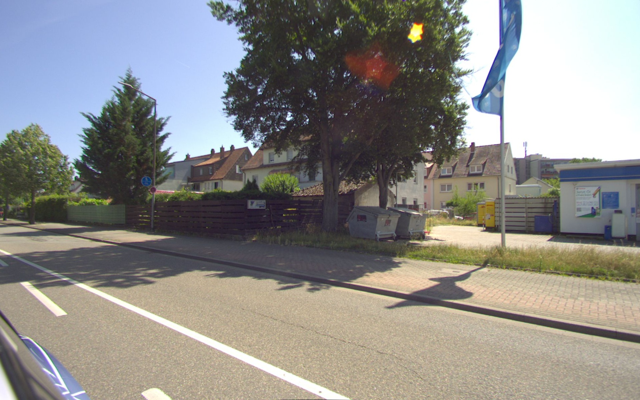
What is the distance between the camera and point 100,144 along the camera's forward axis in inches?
870

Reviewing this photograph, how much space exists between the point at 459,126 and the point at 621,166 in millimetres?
12620

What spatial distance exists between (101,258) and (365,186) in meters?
16.2

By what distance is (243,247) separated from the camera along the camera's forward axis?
12.8 metres

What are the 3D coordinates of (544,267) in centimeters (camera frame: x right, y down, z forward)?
(535, 156, 777)

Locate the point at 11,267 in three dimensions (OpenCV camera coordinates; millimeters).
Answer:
(-7715, 1688, 8453)

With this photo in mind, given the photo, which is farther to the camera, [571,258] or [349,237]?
[349,237]

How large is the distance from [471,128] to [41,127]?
3750 centimetres

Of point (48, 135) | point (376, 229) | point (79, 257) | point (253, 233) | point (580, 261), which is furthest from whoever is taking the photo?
point (48, 135)

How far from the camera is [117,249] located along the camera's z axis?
12966 mm

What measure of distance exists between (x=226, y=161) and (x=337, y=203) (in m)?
42.4

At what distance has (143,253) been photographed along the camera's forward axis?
482 inches

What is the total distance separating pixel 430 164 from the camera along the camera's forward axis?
66.7ft

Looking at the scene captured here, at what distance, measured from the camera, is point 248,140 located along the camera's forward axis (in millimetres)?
15375

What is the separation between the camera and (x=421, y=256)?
9715 mm

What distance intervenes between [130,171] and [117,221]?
416 centimetres

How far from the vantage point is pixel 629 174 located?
59.5 feet

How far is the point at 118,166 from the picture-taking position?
22339 mm

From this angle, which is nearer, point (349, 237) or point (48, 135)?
point (349, 237)

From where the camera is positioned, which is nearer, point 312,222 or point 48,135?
point 312,222

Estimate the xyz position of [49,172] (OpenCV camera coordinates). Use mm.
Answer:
(-23541, -2312, 29485)

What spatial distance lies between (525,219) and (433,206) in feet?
104

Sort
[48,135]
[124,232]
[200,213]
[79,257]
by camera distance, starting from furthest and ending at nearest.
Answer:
[48,135], [124,232], [200,213], [79,257]
